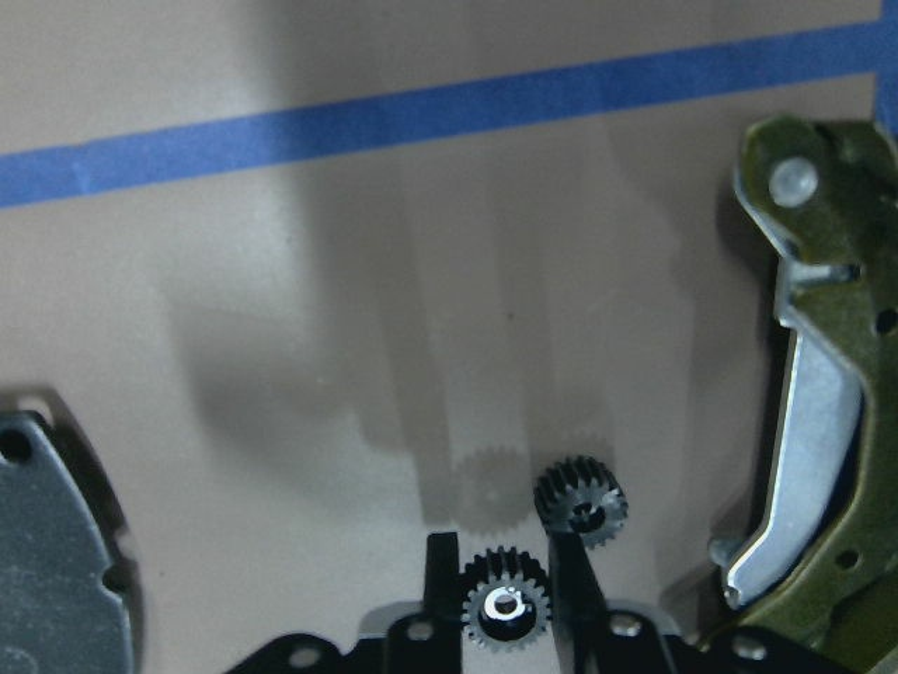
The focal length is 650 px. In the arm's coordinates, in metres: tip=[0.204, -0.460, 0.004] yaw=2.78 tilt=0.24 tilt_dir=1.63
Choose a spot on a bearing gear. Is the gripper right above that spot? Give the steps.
Bearing gear: at (505, 612)
Spot straight below the gripper: (503, 573)
Error right in the picture ~ -0.001 m
Error up in the picture ~ -0.003 m
Picture right, in the arm's axes = (cos(yaw), sin(yaw)) = (cos(2.78), sin(2.78)) = (-0.935, 0.354)
Picture up, in the arm's axes = (-sin(yaw), cos(yaw)) = (-0.354, -0.935)
Move = error right * picture right + error up * picture up = -0.001 * (-0.935, 0.354) + (-0.003) * (-0.354, -0.935) = (0.002, 0.002) m
Goal = tip + move = (0.204, -0.460) + (0.002, 0.002) = (0.206, -0.458) m
Distance to move = sqrt(0.002**2 + 0.002**2) = 0.003 m
Lined up (within 0.02 m)? 0.003 < 0.02, so yes
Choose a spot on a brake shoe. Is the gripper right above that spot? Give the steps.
Brake shoe: at (827, 423)
Spot straight below the gripper: (503, 573)
Error right in the picture ~ 0.078 m
Error up in the picture ~ 0.036 m
Picture right, in the arm's axes = (cos(yaw), sin(yaw)) = (cos(2.78), sin(2.78)) = (-0.935, 0.354)
Picture up, in the arm's axes = (-sin(yaw), cos(yaw)) = (-0.354, -0.935)
Move = error right * picture right + error up * picture up = 0.078 * (-0.935, 0.354) + 0.036 * (-0.354, -0.935) = (-0.086, -0.006) m
Goal = tip + move = (0.204, -0.460) + (-0.086, -0.006) = (0.118, -0.466) m
Distance to move = sqrt((-0.086)**2 + (-0.006)**2) = 0.086 m
Lined up (within 0.02 m)? 0.086 >= 0.02, so no
